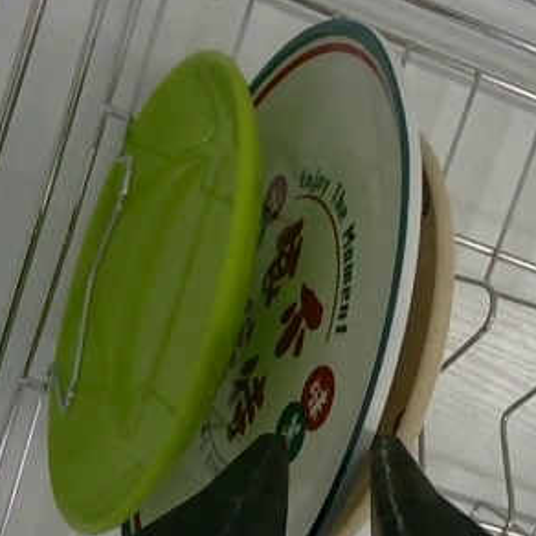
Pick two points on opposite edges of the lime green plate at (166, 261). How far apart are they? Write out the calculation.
True size ≈ 13.4 cm
Edges: (90, 533), (226, 58)
Size in pixels = sqrt((226 - 90)^2 + (533 - 58)^2) = 494 px
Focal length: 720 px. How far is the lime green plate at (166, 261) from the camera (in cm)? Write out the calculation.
Distance from the camera = focal length * true size / size in pixels = 720 * 13.4 / 494 = 19.5 cm
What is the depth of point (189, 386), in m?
0.17
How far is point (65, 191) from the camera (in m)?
0.29
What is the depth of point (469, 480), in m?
0.32
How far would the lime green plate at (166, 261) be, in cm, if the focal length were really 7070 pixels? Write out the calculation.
Distance from the camera = focal length * true size / size in pixels = 7070 * 13.4 / 494 = 191.8 cm
